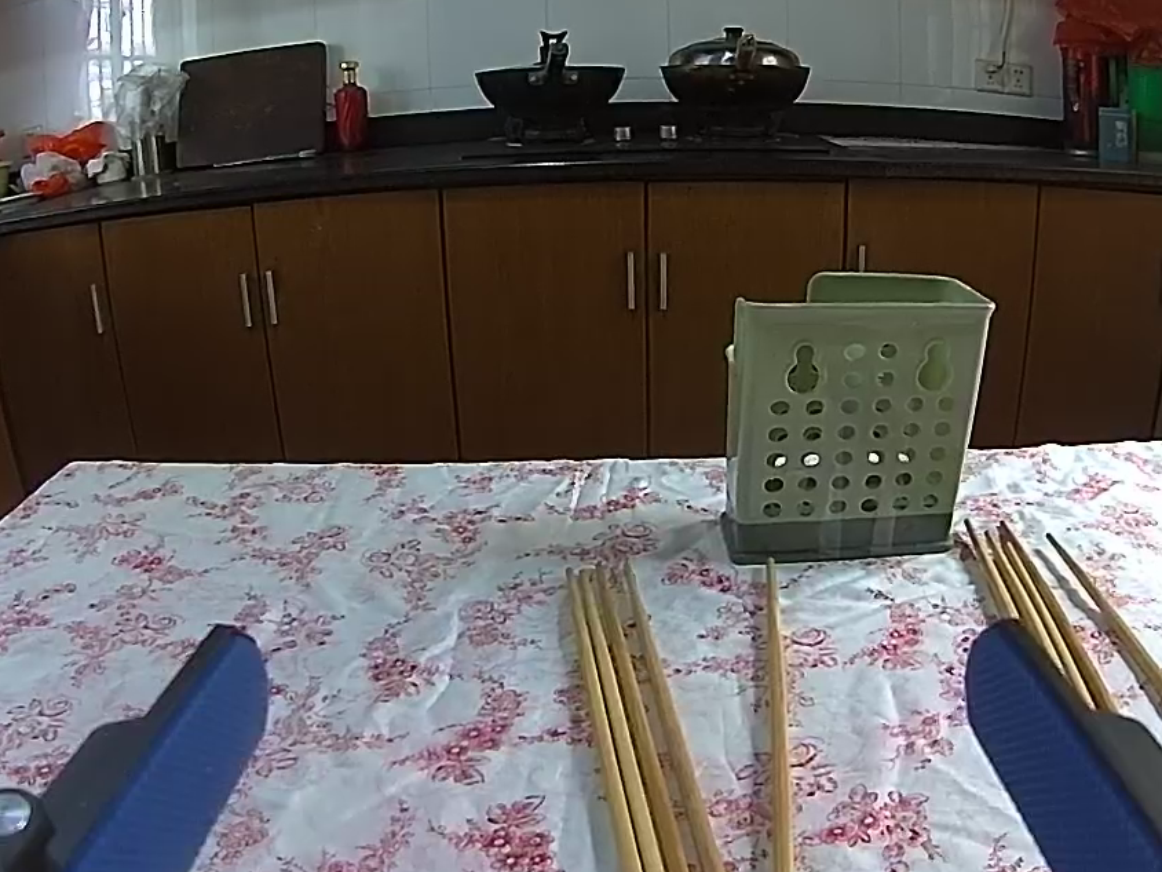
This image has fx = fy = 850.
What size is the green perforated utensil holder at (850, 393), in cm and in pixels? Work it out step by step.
Physical size ≈ 15.4 cm
Edges: (854, 557), (861, 273)
Size in the image = √((861 - 854)² + (557 - 273)²) = 284 px
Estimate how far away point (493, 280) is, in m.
1.545
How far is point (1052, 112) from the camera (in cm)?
196.6
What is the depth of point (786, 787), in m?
0.279
